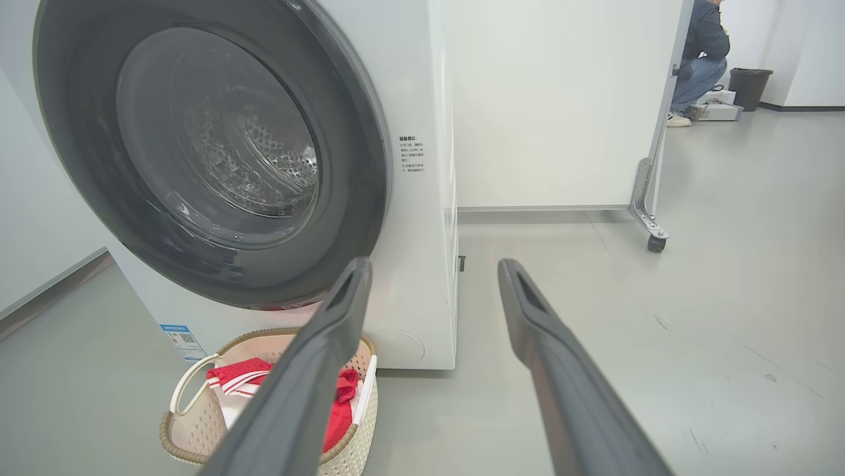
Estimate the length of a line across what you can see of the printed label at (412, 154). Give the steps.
Physical size ≈ 3.9 cm
Opposite edges: (411, 135), (413, 172)
Apparent size = √((413 − 411)² + (172 − 135)²) = 37 px
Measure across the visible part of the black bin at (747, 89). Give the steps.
Physical size ≈ 21.3 cm
Opposite edges: (728, 88), (762, 91)
Apparent size = √((762 − 728)² + (91 − 88)²) = 34 px
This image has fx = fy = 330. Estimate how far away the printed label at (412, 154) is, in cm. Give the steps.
Depth = focal length × physical size ÷ apparent size = 330 × 3.9 ÷ 37 = 34.8 cm
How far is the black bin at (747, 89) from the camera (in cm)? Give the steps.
Depth = focal length × physical size ÷ apparent size = 330 × 21.3 ÷ 34 = 206.7 cm
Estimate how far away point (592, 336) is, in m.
0.60
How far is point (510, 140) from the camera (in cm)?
86.5
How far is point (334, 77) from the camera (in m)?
0.29
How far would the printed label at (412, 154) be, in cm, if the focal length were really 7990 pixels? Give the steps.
Depth = focal length × physical size ÷ apparent size = 7990 × 3.9 ÷ 37 = 842.2 cm
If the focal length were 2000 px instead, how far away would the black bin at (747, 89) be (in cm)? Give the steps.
Depth = focal length × physical size ÷ apparent size = 2000 × 21.3 ÷ 34 = 1252.9 cm
